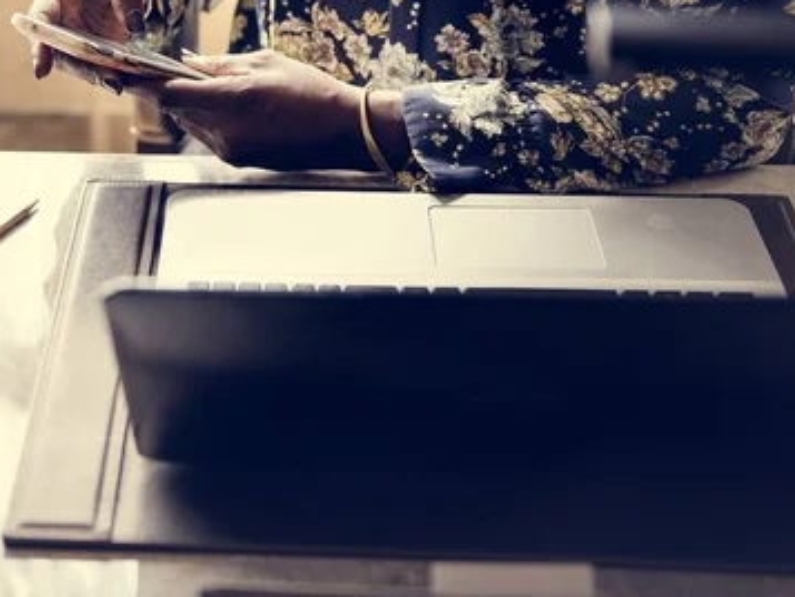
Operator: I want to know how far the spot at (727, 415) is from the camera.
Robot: Approx. 3.3 ft.
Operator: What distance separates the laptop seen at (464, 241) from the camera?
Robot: Approx. 4.1 ft.
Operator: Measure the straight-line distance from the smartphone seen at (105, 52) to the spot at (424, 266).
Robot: Approx. 0.9 ft.
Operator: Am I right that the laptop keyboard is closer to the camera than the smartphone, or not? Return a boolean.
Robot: True
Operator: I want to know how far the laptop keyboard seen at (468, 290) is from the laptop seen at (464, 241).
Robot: Approx. 0.8 ft.
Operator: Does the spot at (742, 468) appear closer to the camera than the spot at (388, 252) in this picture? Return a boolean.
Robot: True
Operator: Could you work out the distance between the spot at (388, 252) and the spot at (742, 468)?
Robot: Approx. 0.9 ft.
